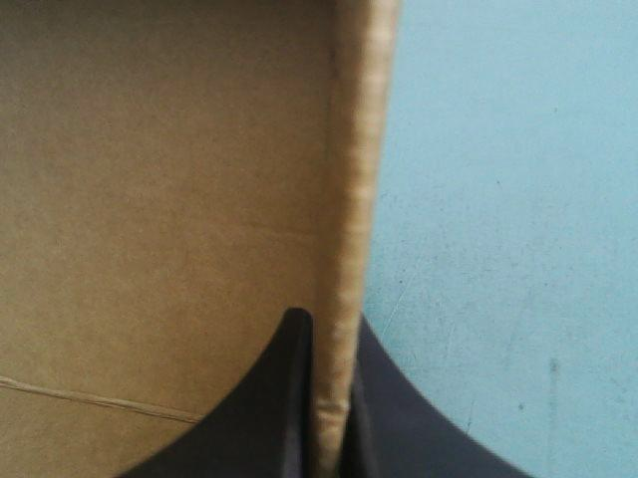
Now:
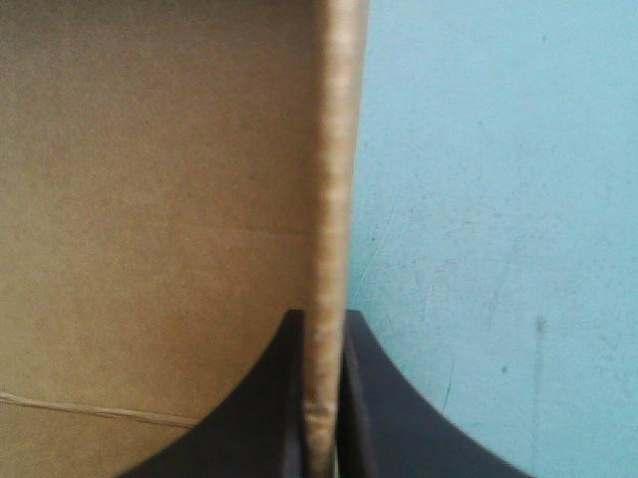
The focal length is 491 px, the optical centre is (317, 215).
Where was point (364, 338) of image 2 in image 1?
on the gripper
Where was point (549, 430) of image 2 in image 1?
[564, 466]
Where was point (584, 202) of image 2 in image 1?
[594, 255]
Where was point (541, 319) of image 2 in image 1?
[555, 361]
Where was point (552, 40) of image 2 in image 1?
[562, 112]
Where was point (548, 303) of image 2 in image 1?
[562, 346]
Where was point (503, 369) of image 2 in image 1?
[520, 407]
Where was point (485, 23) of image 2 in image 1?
[502, 96]
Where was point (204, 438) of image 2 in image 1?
on the gripper
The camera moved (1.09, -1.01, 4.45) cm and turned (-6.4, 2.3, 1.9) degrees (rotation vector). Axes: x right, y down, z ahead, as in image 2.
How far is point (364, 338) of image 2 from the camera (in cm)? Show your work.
Same point in image 1: it moves with the camera, so can't triangulate
Depth by eye ~ 10.2 cm
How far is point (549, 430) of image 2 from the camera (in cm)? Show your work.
Same point in image 1: (564, 466)
Lens distortion: small
With the camera's turn undone = (564, 466) rotated by (6.4, -2.3, -1.9) degrees = (536, 389)
Parallax in y = 389 - 430 = -41 px
Pixels from centre = 389 - 215 = 174 px
Depth = (focal length * move down - pixels from centre * move ahead) / parallax = (491 * (-1.01) - 174 * 4.45) / (-41) = (-495.91 - 774.3) / (-41) = -1270.21 / (-41) = 31.0 cm
